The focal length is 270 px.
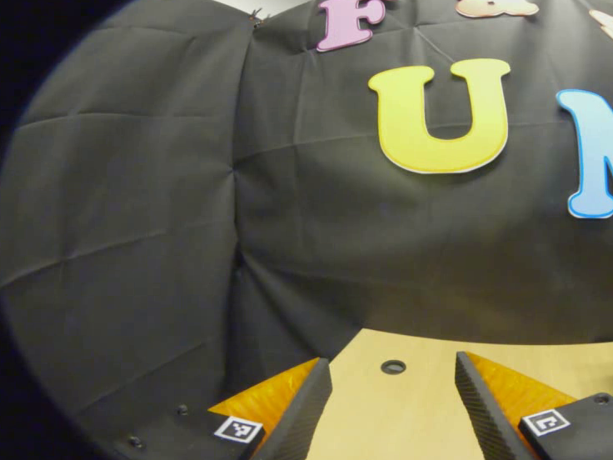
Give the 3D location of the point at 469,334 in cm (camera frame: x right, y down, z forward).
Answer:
(40.0, 31.1, 53.9)

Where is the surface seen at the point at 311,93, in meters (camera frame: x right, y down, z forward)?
(-0.018, -0.475, 0.735)

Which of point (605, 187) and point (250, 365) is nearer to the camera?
point (605, 187)

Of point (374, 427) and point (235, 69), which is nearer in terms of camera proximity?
point (374, 427)

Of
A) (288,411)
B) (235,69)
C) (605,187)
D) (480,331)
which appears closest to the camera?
(288,411)

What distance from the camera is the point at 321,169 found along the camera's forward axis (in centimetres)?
73.0

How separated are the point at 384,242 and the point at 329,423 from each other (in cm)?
49.6

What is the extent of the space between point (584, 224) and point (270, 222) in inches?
34.60

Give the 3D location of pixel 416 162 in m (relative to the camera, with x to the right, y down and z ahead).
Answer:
(0.249, -0.186, 0.568)

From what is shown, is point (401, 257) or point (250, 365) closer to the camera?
point (401, 257)

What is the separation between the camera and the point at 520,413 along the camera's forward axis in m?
0.051

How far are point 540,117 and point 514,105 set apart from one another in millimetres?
71

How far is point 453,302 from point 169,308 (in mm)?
819

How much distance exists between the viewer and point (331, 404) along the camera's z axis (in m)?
0.449

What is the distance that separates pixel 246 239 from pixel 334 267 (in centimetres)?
36.8

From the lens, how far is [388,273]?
0.647 metres

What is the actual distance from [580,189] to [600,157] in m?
0.115

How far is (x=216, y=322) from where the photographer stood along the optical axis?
0.856 meters

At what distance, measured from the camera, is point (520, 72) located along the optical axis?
1.235 ft

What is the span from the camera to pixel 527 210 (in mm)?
424

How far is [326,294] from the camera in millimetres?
775

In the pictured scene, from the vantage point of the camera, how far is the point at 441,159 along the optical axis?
53.1cm

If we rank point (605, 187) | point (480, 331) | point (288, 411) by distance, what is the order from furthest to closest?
point (480, 331) → point (605, 187) → point (288, 411)
